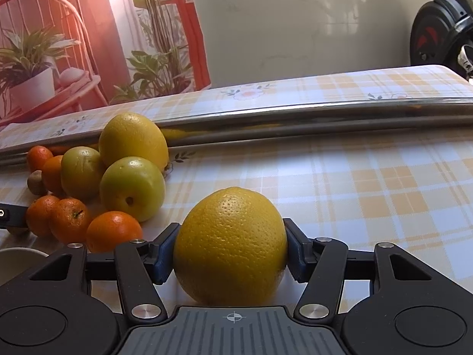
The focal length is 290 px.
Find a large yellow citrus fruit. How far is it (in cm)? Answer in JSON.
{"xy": [230, 248], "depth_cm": 9.8}
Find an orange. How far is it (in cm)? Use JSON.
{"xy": [111, 229], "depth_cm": 15.6}
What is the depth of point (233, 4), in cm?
111.5
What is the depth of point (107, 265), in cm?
8.4
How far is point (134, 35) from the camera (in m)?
0.853
